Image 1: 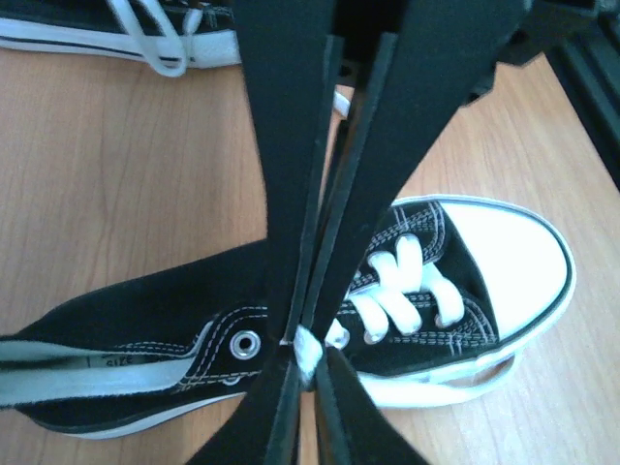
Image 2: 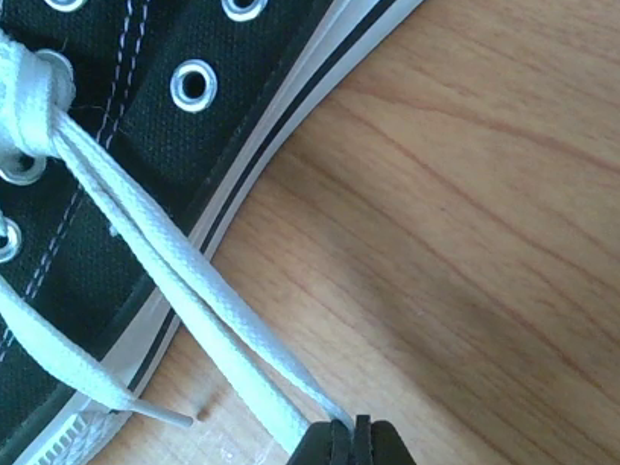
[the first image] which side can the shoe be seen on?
right

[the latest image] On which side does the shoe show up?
left

